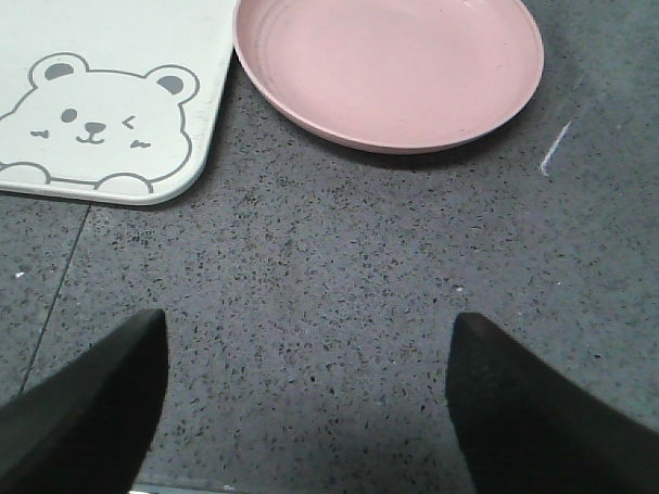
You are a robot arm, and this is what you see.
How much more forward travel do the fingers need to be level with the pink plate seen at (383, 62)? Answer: 27.4cm
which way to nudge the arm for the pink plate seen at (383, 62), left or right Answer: Right
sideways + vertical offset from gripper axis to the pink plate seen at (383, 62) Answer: 5.0cm to the right and 3.8cm up
